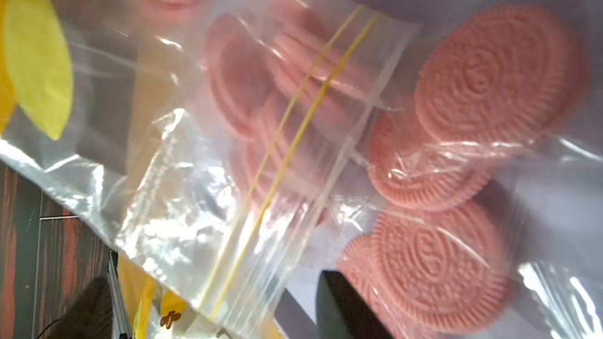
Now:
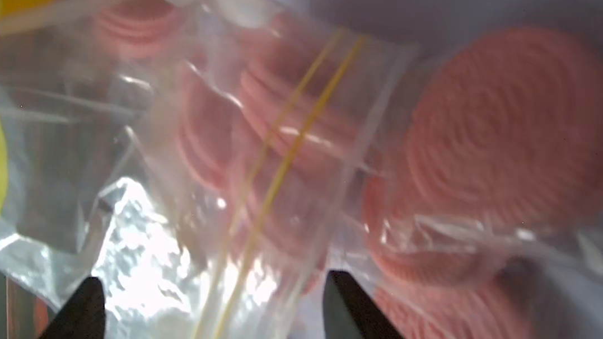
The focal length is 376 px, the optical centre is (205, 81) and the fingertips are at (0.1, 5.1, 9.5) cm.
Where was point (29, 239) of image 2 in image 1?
[86, 159]
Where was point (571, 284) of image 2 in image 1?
[533, 195]
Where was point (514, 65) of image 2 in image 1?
[504, 32]
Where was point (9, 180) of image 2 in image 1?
[72, 107]
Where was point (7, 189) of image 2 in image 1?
[69, 114]
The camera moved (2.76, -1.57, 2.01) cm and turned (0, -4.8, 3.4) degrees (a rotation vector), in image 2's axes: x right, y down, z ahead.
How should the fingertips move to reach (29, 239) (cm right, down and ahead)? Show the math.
Same point in image 1: (86, 159)
Lens distortion: small
Without the rotation = (86, 159) rotated by (0, 4.8, -3.4) degrees = (124, 163)
Disparity in x = 124 - 29 = 95 px
Pixels from centre = 124 - 205 = -81 px
Depth = (focal length * move right - pixels from centre * move ahead) / disparity = (376 * 2.76 - (-81) * 2.01) / 95 = (1037.76 - (-162.81)) / 95 = 1200.57 / 95 = 12.6 cm
Right of the camera ≈ -5.9 cm
Down from the camera ≈ 5.0 cm
Offset = (right, down, depth) - fingertips = (-5.9, 5.0, 12.6) - (0.1, 5.1, 9.5) = (-6.0, -0.1, 3.1) cm
Between the fingers? no
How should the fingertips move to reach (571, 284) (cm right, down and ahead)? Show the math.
Same point in image 1: (533, 195)
Lens distortion: small
Without the rotation = (533, 195) rotated by (0, 4.8, -3.4) degrees = (600, 182)
Disparity in y = 182 - 284 = -102 px
Pixels from centre = 182 - 81 = 101 px
Depth = (focal length * move down - pixels from centre * move ahead) / disparity = (376 * (-1.57) - 101 * 2.01) / (-102) = (-590.32 - 203.01) / (-102) = -793.33 / (-102) = 7.8 cm
Right of the camera ≈ 7.6 cm
Down from the camera ≈ 3.9 cm
Offset = (right, down, depth) - fingertips = (7.6, 3.9, 7.8) - (0.1, 5.1, 9.5) = (7.5, -1.2, -1.7) cm
Between the fingers? no
